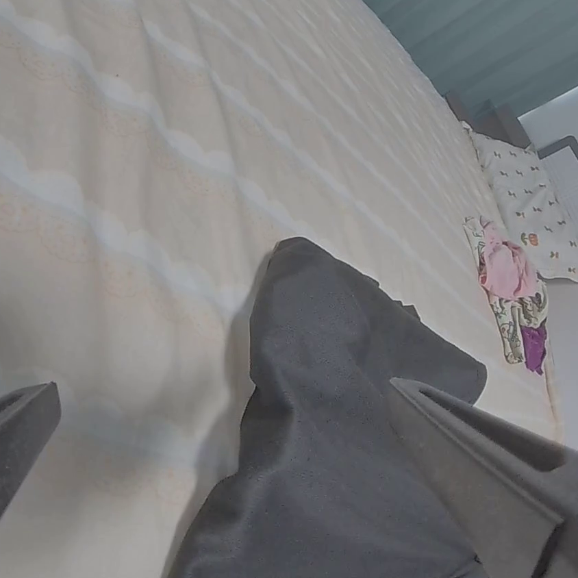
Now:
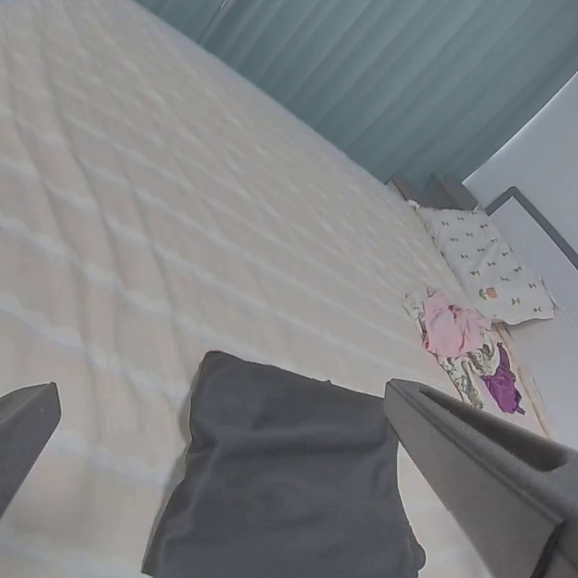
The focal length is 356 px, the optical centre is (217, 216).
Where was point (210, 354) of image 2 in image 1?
[286, 244]
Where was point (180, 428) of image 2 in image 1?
[228, 364]
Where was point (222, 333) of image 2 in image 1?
[299, 219]
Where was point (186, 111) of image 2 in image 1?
out of view
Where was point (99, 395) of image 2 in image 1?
[106, 301]
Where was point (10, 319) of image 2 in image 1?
out of view
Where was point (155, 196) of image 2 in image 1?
[214, 17]
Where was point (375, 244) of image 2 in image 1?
[439, 155]
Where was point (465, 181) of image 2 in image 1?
[521, 118]
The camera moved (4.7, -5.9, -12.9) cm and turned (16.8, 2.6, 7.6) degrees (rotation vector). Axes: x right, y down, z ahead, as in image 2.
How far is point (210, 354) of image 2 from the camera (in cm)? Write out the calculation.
Same point in image 1: (286, 244)
Lens distortion: small
Corrected for the turn = (286, 244) rotated by (-16.8, -2.6, -7.6) degrees = (284, 345)
Shift in x = 284 - 210 = 74 px
Pixels from centre = 284 - 217 = 67 px
Depth = (focal length * move right - pixels from centre * move ahead) / shift = (356 * 4.7 - 67 * (-12.9)) / 74 = (1673.2 - (-864.3)) / 74 = 2537.5 / 74 = 34.3 cm
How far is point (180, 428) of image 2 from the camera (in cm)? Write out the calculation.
Same point in image 1: (228, 364)
Lens distortion: too large to triangulate
Depth ~ 27.5 cm
